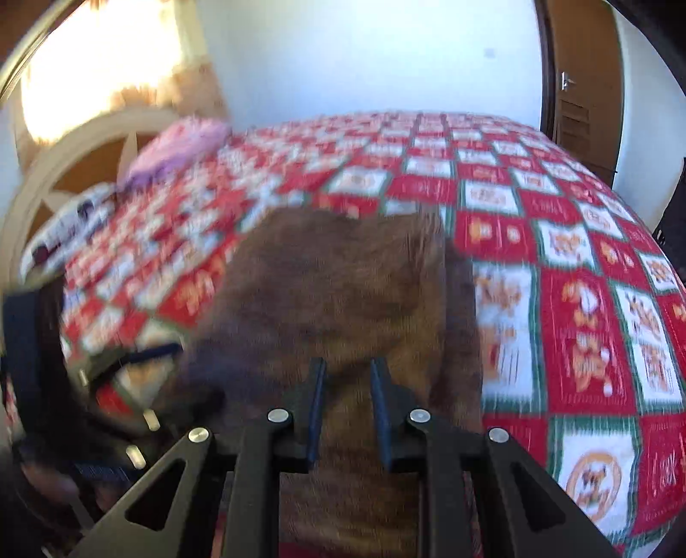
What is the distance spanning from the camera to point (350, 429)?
0.116m

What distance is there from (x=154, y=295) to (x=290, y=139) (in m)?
0.705

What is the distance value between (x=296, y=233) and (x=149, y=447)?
0.193 meters

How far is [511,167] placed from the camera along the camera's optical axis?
0.371 meters

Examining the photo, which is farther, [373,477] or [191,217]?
[191,217]

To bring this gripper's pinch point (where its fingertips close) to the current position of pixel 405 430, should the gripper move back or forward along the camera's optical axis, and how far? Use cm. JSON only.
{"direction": "back", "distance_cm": 6.0}

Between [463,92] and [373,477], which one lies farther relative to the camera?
[463,92]

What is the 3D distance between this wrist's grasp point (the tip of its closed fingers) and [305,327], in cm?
4.9

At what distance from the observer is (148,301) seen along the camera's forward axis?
0.270 meters

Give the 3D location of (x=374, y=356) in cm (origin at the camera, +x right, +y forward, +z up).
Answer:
(1.7, 14.7, -3.5)

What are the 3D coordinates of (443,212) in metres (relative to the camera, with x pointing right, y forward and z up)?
(0.117, 0.291, 0.100)

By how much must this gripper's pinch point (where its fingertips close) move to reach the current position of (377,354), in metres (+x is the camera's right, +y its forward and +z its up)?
(0.017, 0.018, 0.003)

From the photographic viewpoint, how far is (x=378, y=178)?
0.367m

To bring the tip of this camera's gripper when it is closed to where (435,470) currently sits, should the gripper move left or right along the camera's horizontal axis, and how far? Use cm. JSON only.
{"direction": "right", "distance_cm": 2.1}

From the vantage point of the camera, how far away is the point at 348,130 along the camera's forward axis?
0.712m

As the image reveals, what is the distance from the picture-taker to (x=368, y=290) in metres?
0.178

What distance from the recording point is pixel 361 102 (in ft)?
5.543

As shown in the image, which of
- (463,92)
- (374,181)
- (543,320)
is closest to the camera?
(543,320)

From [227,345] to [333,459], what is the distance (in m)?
0.096

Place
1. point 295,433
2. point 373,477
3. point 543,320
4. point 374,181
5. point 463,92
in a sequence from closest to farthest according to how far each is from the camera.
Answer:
point 295,433
point 373,477
point 543,320
point 374,181
point 463,92

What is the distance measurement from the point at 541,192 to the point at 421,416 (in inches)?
16.06

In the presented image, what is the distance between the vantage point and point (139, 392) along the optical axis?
0.168 m

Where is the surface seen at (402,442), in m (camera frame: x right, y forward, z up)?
(0.016, 0.065, -0.042)

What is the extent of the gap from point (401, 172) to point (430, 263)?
26.5 cm

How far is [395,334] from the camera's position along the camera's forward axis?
15.4cm

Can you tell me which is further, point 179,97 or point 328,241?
point 179,97

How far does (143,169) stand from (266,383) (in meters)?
1.290
